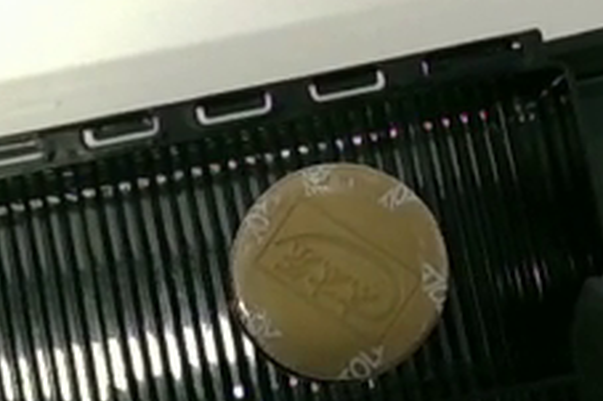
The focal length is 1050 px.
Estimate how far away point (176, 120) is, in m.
0.25
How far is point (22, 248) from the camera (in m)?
0.28
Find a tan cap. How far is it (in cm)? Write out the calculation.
Pixel: (336, 261)
Endpoints: (232, 272), (447, 272)
Size in pixels = 447 - 232 = 215 px
Actual size ~ 2.7 cm
Depth = focal length * actual size / size in pixels = 1050 * 2.7 / 215 = 13.2 cm
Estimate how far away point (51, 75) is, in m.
0.30
